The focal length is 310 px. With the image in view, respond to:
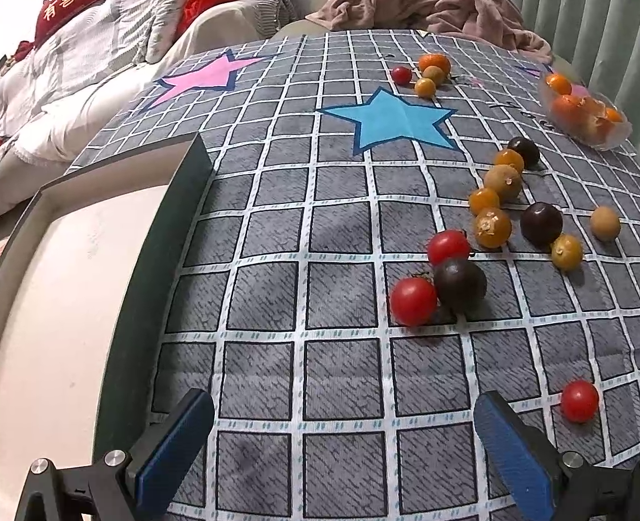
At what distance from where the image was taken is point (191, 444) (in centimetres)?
8.2

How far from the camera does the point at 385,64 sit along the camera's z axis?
1.143 feet

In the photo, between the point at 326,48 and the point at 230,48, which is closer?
the point at 326,48

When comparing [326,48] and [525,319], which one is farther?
[326,48]

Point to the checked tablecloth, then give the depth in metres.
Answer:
[339,376], 0.128 metres

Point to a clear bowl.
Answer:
(613, 139)

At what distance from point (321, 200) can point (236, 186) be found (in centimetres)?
6.4

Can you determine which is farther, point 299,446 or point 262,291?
point 262,291

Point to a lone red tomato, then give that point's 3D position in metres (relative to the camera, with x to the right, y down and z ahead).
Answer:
(578, 400), at (0.115, 0.058, 0.092)

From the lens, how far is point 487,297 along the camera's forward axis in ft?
0.468

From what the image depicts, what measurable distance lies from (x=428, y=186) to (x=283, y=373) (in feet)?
0.479

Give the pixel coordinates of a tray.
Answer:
[60,270]

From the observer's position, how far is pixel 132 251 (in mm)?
184

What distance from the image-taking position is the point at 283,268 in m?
0.163

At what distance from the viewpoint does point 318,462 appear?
0.349ft

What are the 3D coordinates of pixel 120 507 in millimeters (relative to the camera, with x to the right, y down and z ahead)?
(-47, 52, 43)

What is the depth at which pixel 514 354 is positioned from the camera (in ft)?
0.404

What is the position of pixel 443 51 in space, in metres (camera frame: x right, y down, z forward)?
(0.188, -0.349, 0.397)

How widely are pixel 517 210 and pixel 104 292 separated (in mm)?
276

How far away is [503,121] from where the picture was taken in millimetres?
251

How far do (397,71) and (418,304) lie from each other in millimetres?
286
